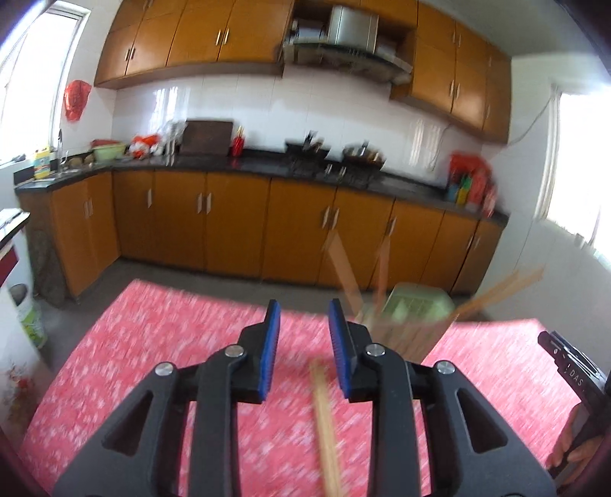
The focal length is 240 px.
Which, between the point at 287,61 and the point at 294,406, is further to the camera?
the point at 287,61

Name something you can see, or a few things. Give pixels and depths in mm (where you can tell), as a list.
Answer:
- pale green perforated utensil holder (416, 306): 299 mm
- red flowered tablecloth (153, 363)

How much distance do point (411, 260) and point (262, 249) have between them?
0.994 meters

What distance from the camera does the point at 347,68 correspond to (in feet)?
4.168

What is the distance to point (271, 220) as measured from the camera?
132.4cm

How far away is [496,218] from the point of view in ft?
4.673

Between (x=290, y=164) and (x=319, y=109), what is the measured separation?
52.8cm

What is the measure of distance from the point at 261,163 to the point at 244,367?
1503 mm

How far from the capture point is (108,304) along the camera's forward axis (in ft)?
3.218

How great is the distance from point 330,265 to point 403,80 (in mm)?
1403

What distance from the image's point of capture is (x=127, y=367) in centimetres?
23.2

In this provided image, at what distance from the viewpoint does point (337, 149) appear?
5.473 feet

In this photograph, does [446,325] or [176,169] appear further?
[176,169]

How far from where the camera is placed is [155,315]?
0.341m

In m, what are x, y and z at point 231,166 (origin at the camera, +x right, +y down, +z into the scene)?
(-0.413, -0.469, 1.226)

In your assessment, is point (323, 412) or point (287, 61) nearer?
point (323, 412)

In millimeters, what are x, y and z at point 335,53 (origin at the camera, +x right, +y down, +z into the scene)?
(187, -1175, 1037)

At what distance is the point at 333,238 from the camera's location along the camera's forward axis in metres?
1.379
